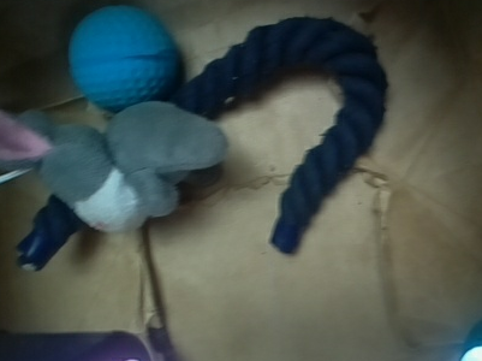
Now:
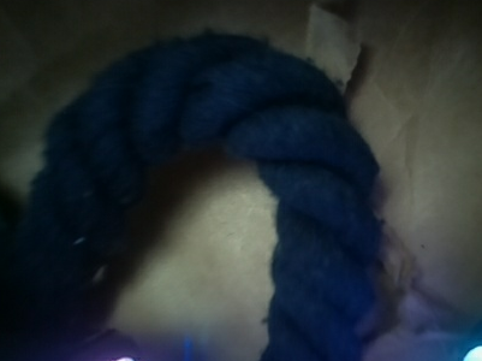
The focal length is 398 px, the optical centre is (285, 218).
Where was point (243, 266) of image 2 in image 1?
[286, 118]
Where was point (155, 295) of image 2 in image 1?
[240, 120]
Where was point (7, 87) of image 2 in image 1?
out of view
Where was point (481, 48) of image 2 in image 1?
[422, 53]
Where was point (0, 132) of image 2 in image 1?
[184, 15]
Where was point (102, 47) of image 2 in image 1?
out of view
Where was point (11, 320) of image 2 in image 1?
[183, 107]
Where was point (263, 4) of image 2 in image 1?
out of view
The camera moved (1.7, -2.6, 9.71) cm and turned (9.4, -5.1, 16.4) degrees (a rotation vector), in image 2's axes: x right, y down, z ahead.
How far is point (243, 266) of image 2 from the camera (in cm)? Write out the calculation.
Same point in image 1: (286, 118)
Lens distortion: small
Corrected for the turn = (286, 118) rotated by (-9.4, 5.1, -16.4) degrees = (302, 183)
Disparity in y = 183 - 266 = -83 px
Pixels from centre = 183 - 218 = -35 px
Depth = (focal length * move down - pixels from centre * move ahead) / disparity = (398 * (-2.6) - (-35) * 9.71) / (-83) = (-1034.8 - (-339.85)) / (-83) = -694.95 / (-83) = 8.4 cm
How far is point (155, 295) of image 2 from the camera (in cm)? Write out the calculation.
Same point in image 1: (240, 120)
Lens distortion: small
Corrected for the turn = (240, 120) rotated by (-9.4, 5.1, -16.4) degrees = (260, 198)
Disparity in x = 260 - 155 = 105 px
Pixels from centre = 260 - 285 = -25 px
Depth = (focal length * move right - pixels from centre * move ahead) / disparity = (398 * 1.7 - (-25) * 9.71) / 105 = (676.6 - (-242.75)) / 105 = 919.35 / 105 = 8.8 cm
